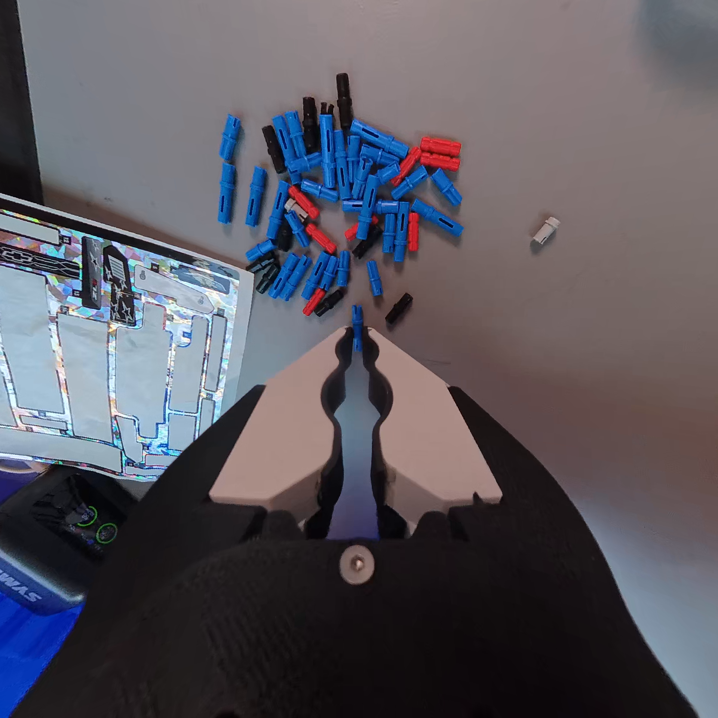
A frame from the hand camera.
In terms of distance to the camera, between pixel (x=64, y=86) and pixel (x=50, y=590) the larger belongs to pixel (x=50, y=590).
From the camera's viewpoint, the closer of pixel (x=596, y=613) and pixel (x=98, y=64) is pixel (x=596, y=613).
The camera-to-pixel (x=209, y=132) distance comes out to 0.13m.
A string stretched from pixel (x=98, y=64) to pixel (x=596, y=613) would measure 0.22m.
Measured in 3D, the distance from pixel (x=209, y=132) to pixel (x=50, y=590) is 0.26m.
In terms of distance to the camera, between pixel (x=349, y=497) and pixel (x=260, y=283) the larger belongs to pixel (x=349, y=497).
